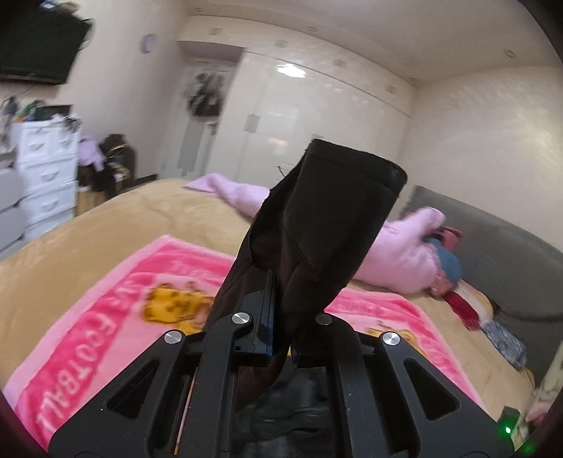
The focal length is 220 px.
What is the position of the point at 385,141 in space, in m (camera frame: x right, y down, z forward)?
(1.402, -1.120, 2.527)

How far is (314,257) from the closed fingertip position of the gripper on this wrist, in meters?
0.07

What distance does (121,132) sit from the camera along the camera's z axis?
5.908 ft

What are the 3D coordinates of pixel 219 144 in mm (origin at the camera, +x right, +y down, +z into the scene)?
(-743, -961, 2409)

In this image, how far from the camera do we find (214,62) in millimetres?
2432

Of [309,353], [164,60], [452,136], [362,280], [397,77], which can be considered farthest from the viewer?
[397,77]

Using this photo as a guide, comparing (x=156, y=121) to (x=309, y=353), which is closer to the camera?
(x=309, y=353)

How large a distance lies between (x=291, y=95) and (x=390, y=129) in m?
1.40

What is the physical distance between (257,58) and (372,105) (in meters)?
1.59

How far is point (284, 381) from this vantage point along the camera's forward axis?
13.09 inches

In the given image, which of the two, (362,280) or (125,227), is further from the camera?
(362,280)

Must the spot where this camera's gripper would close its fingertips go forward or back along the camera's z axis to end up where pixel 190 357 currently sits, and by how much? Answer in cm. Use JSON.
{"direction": "back", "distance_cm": 7.1}

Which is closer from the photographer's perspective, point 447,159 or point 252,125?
point 447,159

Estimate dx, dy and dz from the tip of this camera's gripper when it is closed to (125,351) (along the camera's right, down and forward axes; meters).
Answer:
(-0.287, 0.198, 0.140)

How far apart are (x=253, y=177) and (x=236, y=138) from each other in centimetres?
52.0

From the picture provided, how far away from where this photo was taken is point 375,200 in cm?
5.7

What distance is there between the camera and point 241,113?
2.31m

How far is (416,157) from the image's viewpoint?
2234 mm

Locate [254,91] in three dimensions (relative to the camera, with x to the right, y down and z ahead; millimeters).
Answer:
(-318, -1588, 2226)

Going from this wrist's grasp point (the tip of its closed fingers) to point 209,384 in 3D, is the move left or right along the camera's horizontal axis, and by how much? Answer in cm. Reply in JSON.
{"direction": "left", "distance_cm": 1.9}

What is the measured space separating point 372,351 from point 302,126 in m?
2.66

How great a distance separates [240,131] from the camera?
2.38 meters

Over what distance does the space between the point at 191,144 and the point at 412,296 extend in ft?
10.49

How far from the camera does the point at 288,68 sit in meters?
2.15

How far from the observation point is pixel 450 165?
5.424ft

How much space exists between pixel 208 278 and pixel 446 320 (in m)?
1.04

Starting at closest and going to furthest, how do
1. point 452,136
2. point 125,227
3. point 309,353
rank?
point 309,353 < point 125,227 < point 452,136
